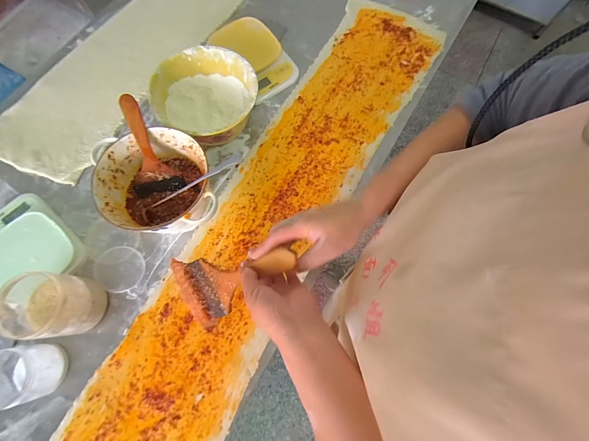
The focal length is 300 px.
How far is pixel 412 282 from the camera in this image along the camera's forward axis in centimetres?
22.0

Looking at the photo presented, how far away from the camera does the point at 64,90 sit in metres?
0.677

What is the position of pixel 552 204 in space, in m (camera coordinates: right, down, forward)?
(0.141, -0.009, 0.162)

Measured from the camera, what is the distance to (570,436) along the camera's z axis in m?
0.114

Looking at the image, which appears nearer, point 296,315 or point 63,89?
point 296,315

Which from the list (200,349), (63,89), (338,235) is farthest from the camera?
(63,89)

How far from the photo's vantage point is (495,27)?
181.4cm

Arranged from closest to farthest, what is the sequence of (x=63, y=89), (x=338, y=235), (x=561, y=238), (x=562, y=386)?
1. (x=562, y=386)
2. (x=561, y=238)
3. (x=338, y=235)
4. (x=63, y=89)

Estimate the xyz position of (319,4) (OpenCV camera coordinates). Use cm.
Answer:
(6.6, -56.9, 77.9)

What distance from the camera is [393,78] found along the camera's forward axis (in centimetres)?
70.0

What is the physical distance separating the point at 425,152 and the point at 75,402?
0.663 m

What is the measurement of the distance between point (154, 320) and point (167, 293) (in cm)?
4.9

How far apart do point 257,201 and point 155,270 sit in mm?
234

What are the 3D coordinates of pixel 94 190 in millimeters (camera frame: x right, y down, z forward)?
(-345, -51, 510)

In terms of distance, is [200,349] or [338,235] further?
[200,349]

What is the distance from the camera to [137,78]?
683 millimetres

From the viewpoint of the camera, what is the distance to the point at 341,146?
2.081ft

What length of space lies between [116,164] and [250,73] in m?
0.312

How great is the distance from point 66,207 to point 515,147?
73.5 cm

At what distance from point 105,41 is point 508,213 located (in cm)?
85.4

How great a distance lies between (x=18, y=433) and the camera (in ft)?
1.609

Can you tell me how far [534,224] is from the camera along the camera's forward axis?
162mm
